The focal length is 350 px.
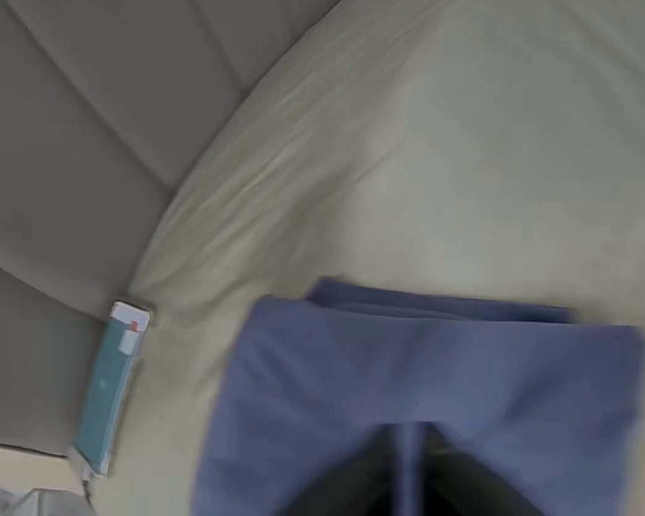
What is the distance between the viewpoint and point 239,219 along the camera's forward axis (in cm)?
32.2

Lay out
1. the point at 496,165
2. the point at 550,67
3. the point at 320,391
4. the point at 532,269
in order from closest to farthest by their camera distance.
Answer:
the point at 320,391, the point at 532,269, the point at 496,165, the point at 550,67

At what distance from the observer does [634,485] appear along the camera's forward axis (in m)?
0.114

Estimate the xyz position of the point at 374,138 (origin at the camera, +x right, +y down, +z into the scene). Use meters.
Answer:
(0.045, -0.111, 0.309)

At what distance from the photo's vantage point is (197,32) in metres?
0.346

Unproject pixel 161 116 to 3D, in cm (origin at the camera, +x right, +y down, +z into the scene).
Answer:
(-18.3, -15.4, 34.7)

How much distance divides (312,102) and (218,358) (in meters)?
0.282

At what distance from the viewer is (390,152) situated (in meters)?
0.294

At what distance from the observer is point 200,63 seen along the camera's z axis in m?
0.366

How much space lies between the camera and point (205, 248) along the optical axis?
1.056ft

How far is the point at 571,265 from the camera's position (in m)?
0.191

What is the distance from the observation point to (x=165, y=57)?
324 millimetres

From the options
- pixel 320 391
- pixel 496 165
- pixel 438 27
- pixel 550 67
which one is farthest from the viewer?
pixel 438 27

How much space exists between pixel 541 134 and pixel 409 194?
13.2 centimetres

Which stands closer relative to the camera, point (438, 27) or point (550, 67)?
point (550, 67)

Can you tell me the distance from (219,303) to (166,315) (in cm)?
6.2

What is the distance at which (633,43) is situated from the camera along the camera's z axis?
263mm

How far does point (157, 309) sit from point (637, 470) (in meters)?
0.394

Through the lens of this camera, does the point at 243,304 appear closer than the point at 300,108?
Yes

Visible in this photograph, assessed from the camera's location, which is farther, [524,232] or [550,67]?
[550,67]

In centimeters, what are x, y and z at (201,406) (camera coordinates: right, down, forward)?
(-9.6, 10.9, 24.3)

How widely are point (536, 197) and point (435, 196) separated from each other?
3.08 inches

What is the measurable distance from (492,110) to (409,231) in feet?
0.493
